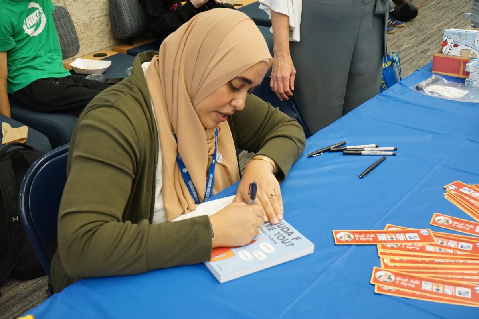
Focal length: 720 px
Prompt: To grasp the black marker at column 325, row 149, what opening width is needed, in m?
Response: About 0.01 metres.

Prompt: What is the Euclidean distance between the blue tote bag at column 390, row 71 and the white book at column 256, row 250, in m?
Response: About 1.78 metres.

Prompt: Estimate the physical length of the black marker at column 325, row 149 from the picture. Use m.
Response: About 0.11 metres.

